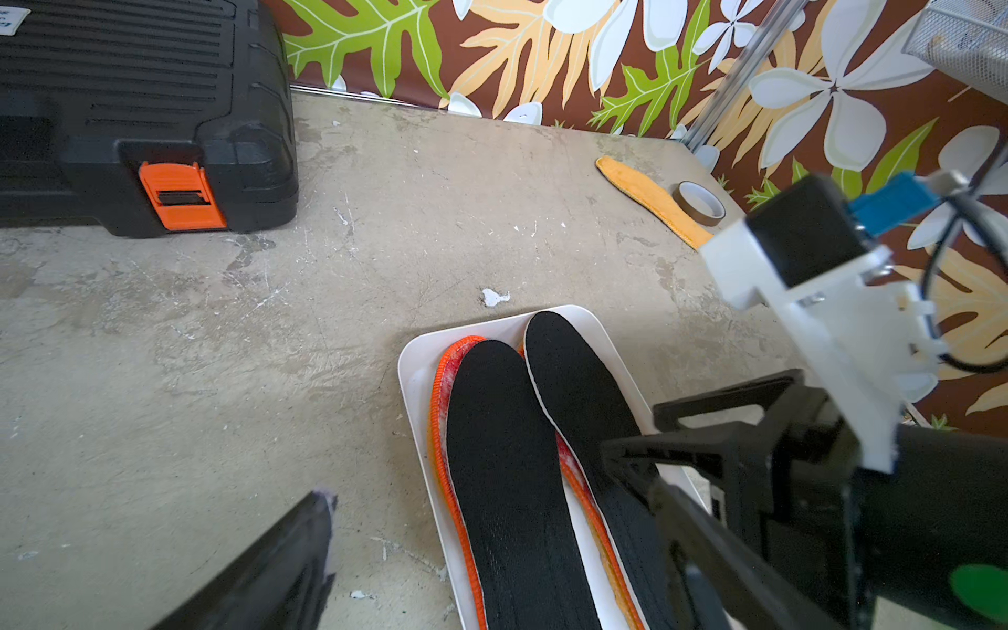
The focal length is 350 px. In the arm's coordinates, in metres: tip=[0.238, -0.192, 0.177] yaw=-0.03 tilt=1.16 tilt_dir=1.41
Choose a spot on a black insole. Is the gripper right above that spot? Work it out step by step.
Black insole: pixel (502, 438)
Spot straight below the gripper: (421, 566)
Offset right in the image ≈ 0.042 m
Offset up in the image ≈ 0.067 m
Image right, in the arm's axes = (cos(yaw), sin(yaw)) = (cos(-0.03), sin(-0.03)) = (1.000, -0.030)
Image up, in the arm's axes = (-sin(yaw), cos(yaw)) = (0.030, 1.000)
Move = offset right · image right + offset up · image up = 0.042 · (1.000, -0.030) + 0.067 · (0.030, 1.000) = (0.044, 0.066) m
New position = tip + move = (0.238, -0.192) + (0.044, 0.066) = (0.282, -0.126) m
Distance to move = √(0.044² + 0.066²) = 0.079 m
Lined up (within 0.02 m)? 0.079 ≥ 0.02, so no
